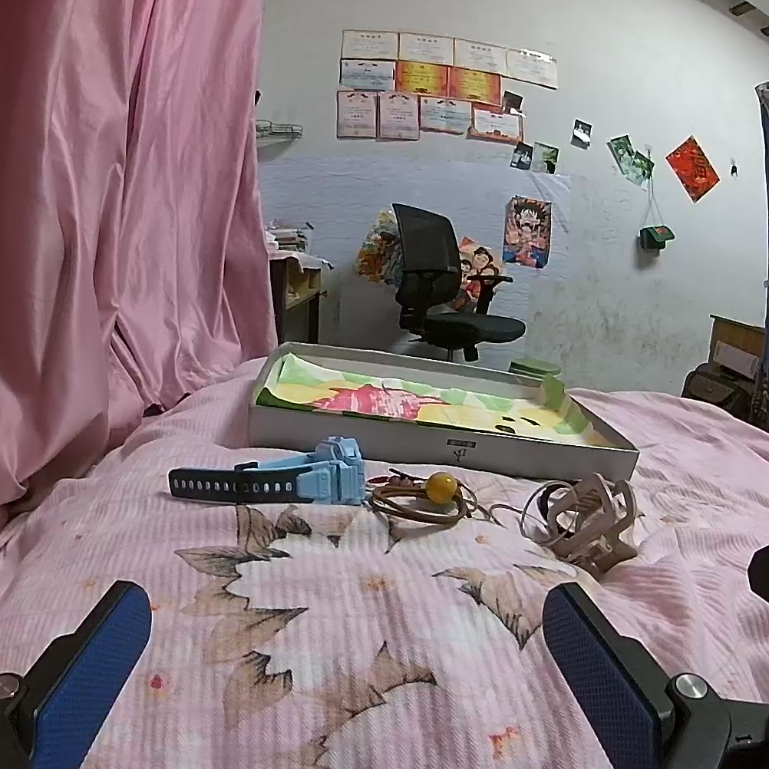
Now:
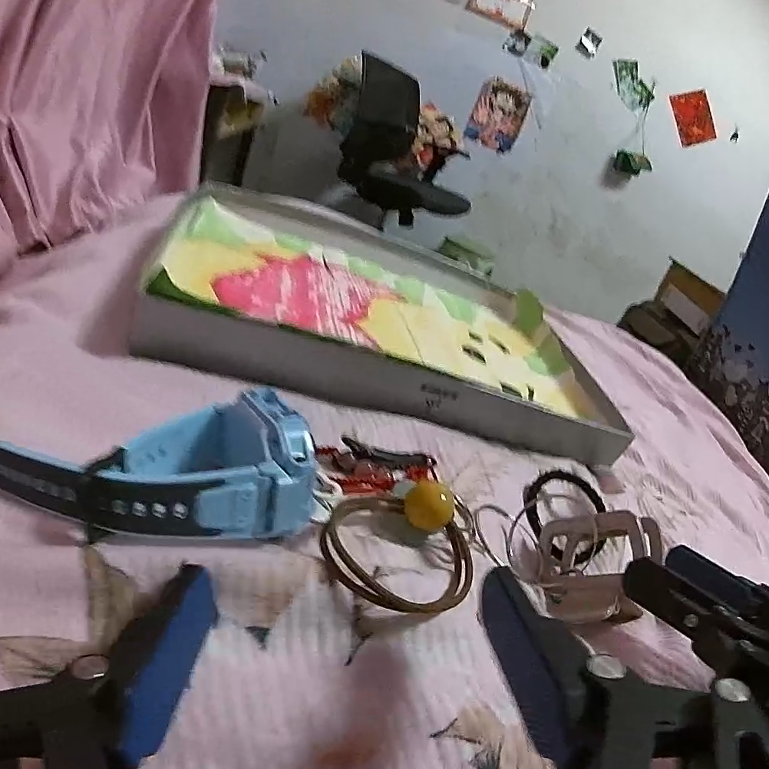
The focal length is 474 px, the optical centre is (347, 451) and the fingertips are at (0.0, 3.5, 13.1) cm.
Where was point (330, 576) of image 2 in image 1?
[374, 509]
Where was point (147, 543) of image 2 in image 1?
[270, 503]
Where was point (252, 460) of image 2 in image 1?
[325, 459]
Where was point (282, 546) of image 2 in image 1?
[347, 502]
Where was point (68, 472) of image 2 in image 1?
[226, 472]
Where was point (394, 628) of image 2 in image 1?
[414, 535]
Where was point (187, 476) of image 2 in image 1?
[291, 467]
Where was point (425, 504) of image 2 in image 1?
[438, 486]
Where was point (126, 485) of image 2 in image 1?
[259, 473]
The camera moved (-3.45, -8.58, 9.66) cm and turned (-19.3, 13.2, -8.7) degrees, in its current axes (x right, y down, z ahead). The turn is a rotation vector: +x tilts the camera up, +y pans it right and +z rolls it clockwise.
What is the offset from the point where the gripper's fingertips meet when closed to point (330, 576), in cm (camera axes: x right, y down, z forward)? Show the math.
Match in image 1: (374, 509)
Lens distortion: small
With the camera's turn undone = (374, 509) rotated by (19.3, -13.2, 8.7) degrees = (266, 342)
Shift in y = 342 − 576 = -234 px
Pixels from centre = 342 − 451 = -109 px
Depth = (focal length × move down − pixels from centre × move ahead) / shift = (474 × (-8.58) − (-109) × 9.66) / (-234) = (-4066.92 − (-1052.94)) / (-234) = -3013.98 / (-234) = 12.9 cm
Right of the camera = (x − centre x) × depth / focal length = (330 − 347) × 12.9 / 474 = -0.5 cm
Down from the camera = (y − centre y) × depth / focal length = (576 − 451) × 12.9 / 474 = 3.4 cm
From the fingertips = (right, down, depth) − fingertips = (-0.5, 3.4, 12.9) − (0.0, 3.5, 13.1) = (-0.5, -0.1, -0.2) cm
Between the fingers? yes
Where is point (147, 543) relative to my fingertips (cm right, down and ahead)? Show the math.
Match in image 1: (270, 503)
Lens distortion: noticeable, but triangulation still works here
With the camera's turn undone = (270, 503) rotated by (19.3, -13.2, 8.7) degrees = (152, 316)
Shift in y = 316 − 543 = -227 px
Pixels from centre = 316 − 451 = -135 px
Depth = (focal length × move down − pixels from centre × move ahead) / shift = (474 × (-8.58) − (-135) × 9.66) / (-227) = (-4066.92 − (-1304.1)) / (-227) = -2762.82 / (-227) = 12.2 cm
Right of the camera ≈ -5.6 cm
Down from the camera ≈ 2.6 cm
From the fingertips = (right, down, depth) − fingertips = (-5.6, 2.6, 12.2) − (0.0, 3.5, 13.1) = (-5.6, -0.9, -0.9) cm
Between the fingers? no
